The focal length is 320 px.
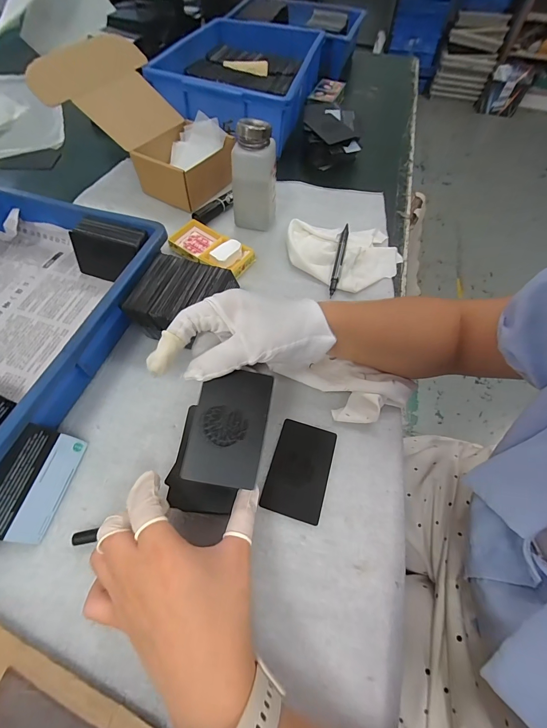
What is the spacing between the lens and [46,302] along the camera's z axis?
1.231 feet

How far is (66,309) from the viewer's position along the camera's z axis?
0.372 meters

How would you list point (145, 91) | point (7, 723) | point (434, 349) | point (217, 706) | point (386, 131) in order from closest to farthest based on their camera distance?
point (217, 706) < point (7, 723) < point (434, 349) < point (145, 91) < point (386, 131)

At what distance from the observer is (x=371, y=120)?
76.4 centimetres

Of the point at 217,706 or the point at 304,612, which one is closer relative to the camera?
the point at 217,706

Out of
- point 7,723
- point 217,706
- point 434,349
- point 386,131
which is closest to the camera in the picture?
point 217,706

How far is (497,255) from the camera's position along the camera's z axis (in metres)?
1.497

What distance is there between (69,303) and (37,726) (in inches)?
14.26

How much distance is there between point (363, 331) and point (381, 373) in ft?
0.220

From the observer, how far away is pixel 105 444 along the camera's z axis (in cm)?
30.0

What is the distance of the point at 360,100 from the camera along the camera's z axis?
0.739 meters

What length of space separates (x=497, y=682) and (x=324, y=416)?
21.2cm

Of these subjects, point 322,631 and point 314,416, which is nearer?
point 322,631

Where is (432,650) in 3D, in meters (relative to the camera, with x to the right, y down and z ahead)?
(0.173, 0.313, 0.343)

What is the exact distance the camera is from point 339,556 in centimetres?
26.0

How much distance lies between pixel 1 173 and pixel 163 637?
69.4 cm

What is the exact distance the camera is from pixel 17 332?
13.95 inches

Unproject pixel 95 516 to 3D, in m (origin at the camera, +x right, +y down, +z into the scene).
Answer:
(-0.152, 0.130, 0.268)

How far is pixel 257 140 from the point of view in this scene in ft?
1.195

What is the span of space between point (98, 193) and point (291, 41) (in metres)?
0.543

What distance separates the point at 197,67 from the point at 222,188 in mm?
331

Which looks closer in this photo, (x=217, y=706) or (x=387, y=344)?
(x=217, y=706)

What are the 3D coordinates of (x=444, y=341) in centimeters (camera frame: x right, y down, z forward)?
(17.0, -2.3, 31.3)
